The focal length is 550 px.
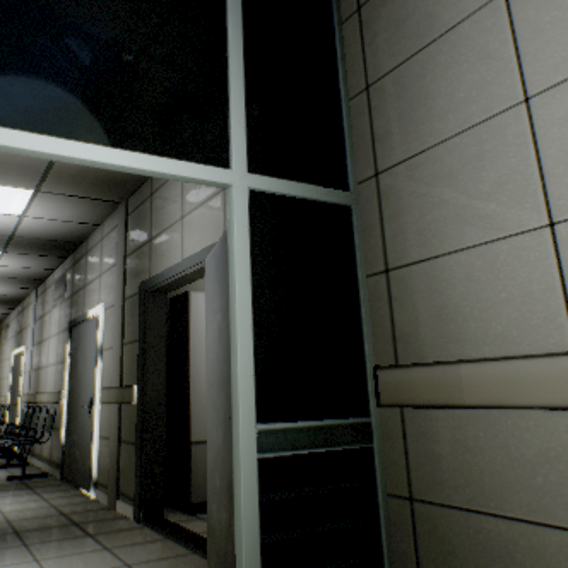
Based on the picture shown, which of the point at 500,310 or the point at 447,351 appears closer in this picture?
the point at 500,310

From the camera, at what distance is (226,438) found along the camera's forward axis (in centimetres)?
322

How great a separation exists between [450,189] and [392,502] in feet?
4.53

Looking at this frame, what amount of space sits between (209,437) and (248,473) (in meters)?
1.60

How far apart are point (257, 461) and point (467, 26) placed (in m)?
2.00

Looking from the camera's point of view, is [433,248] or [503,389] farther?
[433,248]

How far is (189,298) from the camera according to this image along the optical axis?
5689mm

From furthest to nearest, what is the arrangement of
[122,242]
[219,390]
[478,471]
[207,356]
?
[122,242]
[207,356]
[219,390]
[478,471]

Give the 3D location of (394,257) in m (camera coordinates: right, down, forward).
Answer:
(0.50, -0.14, 2.59)

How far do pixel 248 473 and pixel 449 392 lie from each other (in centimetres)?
84

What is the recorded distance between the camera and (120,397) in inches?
225

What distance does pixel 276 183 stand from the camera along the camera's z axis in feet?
8.34

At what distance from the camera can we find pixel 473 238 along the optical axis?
2.24 m

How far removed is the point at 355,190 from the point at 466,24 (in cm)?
91

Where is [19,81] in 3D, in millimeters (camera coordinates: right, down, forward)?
(-1027, -788, 1979)

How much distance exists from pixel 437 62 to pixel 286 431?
1.74 meters

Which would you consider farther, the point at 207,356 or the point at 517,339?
the point at 207,356

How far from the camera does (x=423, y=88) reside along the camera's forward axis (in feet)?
8.13

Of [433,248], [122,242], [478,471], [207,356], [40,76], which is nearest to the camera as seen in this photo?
[40,76]

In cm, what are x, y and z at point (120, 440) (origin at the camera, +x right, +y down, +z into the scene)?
(-171, 159, 575)

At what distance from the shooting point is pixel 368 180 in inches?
109

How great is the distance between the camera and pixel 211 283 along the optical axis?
379 cm

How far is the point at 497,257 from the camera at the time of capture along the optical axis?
214cm
